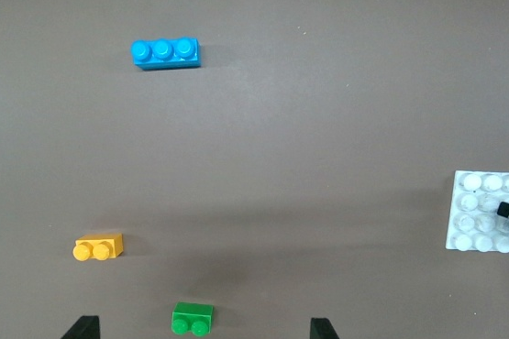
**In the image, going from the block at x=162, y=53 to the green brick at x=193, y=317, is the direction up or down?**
down

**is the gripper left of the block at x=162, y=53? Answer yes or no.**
no

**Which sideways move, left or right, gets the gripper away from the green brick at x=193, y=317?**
right

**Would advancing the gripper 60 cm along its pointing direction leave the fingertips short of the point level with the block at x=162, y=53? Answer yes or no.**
no

